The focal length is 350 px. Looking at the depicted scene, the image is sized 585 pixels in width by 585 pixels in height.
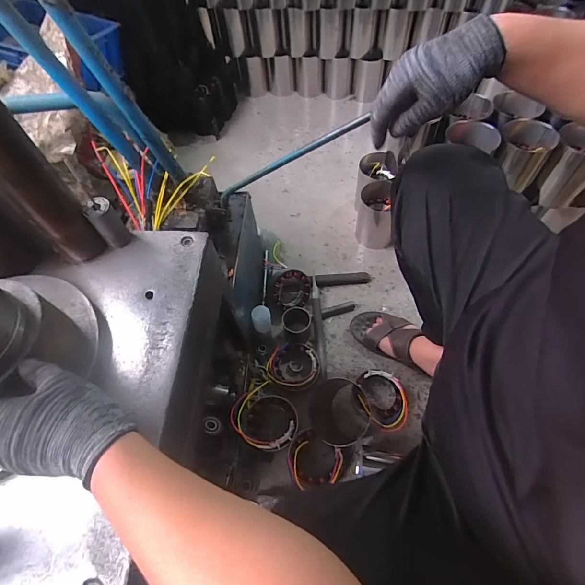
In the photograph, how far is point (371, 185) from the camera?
101.3 centimetres

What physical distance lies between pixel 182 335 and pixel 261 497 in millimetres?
448

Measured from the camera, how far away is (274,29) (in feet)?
4.409

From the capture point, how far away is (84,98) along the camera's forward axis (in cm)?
54.0

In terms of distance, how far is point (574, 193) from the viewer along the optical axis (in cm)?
88.7

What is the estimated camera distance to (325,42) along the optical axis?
135.5 cm

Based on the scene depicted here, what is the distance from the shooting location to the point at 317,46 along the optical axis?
1376 millimetres

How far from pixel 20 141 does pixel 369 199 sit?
2.766 ft

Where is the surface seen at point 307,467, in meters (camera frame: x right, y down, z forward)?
(0.032, 0.374, 0.758)

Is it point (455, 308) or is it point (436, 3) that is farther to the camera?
point (436, 3)

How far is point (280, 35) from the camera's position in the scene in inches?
53.65

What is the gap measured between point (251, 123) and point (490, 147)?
0.965 metres

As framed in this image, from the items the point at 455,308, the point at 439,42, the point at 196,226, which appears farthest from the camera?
the point at 196,226

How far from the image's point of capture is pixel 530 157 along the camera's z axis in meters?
0.835

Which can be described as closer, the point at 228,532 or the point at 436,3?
the point at 228,532

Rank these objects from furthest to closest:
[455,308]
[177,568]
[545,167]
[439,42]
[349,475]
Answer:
[545,167]
[349,475]
[455,308]
[439,42]
[177,568]

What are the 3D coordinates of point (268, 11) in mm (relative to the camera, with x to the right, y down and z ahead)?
(-87, -1025, 1293)

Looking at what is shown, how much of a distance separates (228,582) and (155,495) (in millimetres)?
87

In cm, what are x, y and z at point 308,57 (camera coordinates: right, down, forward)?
(6.2, -93.6, 141.2)

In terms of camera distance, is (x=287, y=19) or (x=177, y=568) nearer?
(x=177, y=568)

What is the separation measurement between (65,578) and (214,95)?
1.443 m

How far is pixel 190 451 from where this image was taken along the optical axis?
72.0 centimetres

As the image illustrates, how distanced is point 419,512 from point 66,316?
48.0 centimetres
